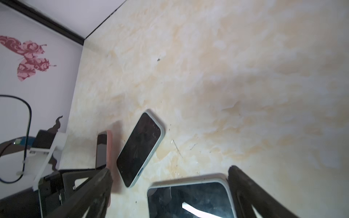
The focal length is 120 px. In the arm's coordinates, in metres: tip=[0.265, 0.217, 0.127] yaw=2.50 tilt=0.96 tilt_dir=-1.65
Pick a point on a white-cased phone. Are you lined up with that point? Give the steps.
White-cased phone: pixel (188, 198)
Where the gripper would land, going straight down: (215, 159)
Gap right in the image ≈ -0.042 m
Gap up in the image ≈ -0.053 m
Image right, in the arm's axes = (cos(yaw), sin(yaw)) = (cos(2.50), sin(2.50)) = (-0.801, 0.598)
Image up, in the arm's axes = (-sin(yaw), cos(yaw)) = (-0.598, -0.801)
Move = gap right × image right + gap up × image up = -0.042 × (-0.801, 0.598) + (-0.053) × (-0.598, -0.801) = (0.065, 0.017) m
Target = tip + move = (0.265, 0.217) + (0.065, 0.017) = (0.330, 0.234) m
Length of the move = √(0.065² + 0.017²) = 0.067 m
Lined up (within 0.02 m)? 0.067 ≥ 0.02, so no
